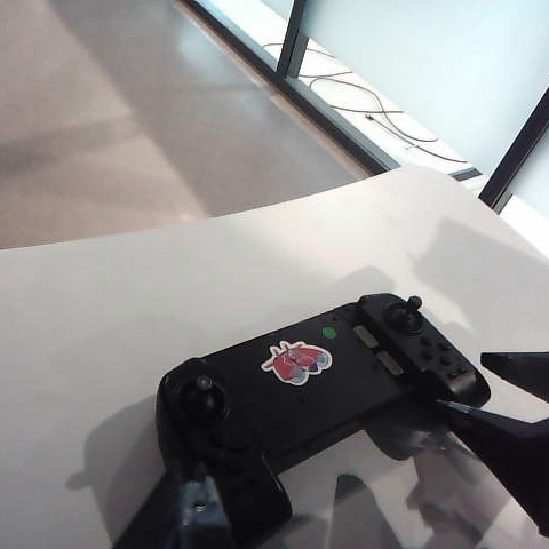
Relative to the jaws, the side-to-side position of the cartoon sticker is 4.8 cm right.
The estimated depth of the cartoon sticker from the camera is 35.3 cm.
